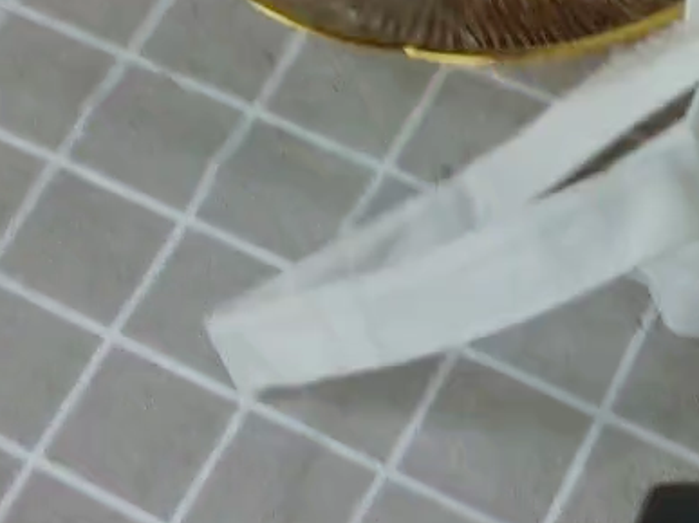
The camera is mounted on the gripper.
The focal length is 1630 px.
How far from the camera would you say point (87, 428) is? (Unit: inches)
19.8 in
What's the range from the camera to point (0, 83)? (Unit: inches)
22.2 in
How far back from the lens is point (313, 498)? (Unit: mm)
474 mm
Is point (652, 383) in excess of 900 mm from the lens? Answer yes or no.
No
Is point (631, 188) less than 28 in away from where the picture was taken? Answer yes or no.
Yes
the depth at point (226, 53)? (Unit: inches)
21.4 in
